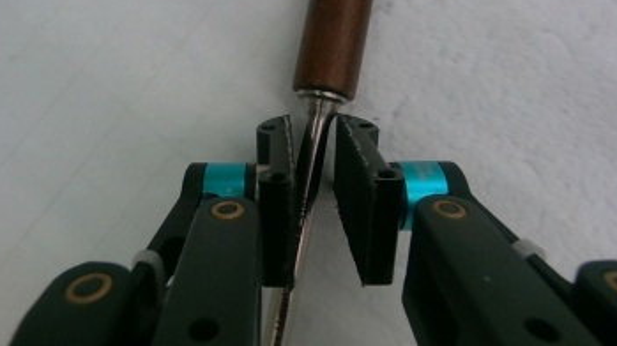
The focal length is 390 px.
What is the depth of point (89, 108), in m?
0.115
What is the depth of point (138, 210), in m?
0.111
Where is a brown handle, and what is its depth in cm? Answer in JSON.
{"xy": [329, 59], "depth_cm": 9.0}
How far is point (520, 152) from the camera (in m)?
0.104
